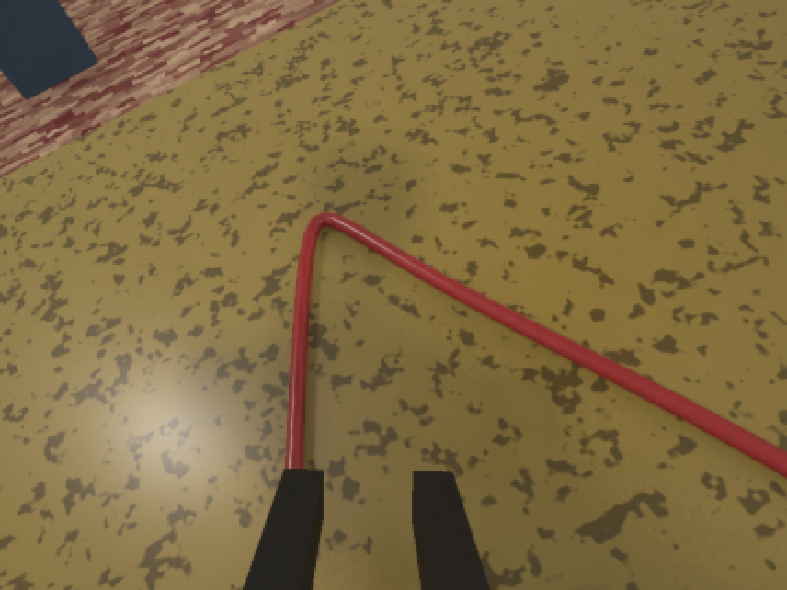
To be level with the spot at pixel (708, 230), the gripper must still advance 0.085 m.
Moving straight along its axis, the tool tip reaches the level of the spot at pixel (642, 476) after 0.029 m.
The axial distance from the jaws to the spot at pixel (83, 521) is 0.054 m.
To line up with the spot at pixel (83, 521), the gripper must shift left.
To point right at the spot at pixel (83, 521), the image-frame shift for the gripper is down.
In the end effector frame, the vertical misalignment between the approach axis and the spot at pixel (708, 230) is 0.061 m up.
